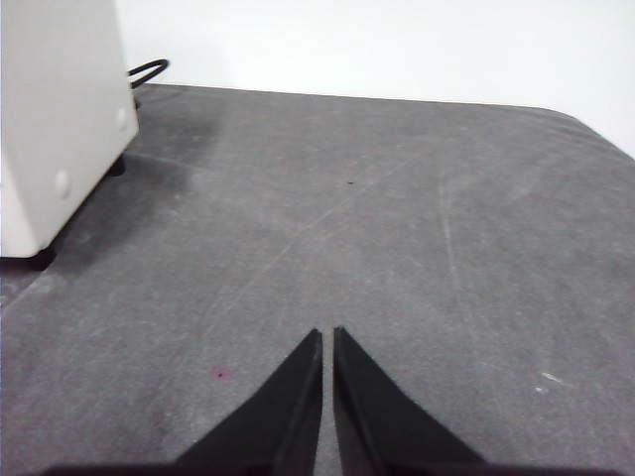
What's the 3D distance the point at <565, 97> to the point at <488, 334>?
=> 21.7 inches.
What distance is there between the point at <243, 83> and the point at <190, 270>?
=> 17.3 inches.
What's the camera's distance to the point at <488, 334>?
=> 11.4 inches.
Distance of the point at <577, 262> relative to the point at <537, 287>?
=> 2.3 inches.
What distance separates the point at <537, 287> from the camera?
=> 13.1 inches.
Compare the point at <519, 441> with the point at <577, 262>: which one is closer to the camera?
=> The point at <519, 441>.
In this picture, how far from the camera is the point at <243, 83>?
=> 26.6 inches.
Is the camera more than 10 inches away from the point at <565, 97>? Write 1 for yes and 0 for no.
=> 1
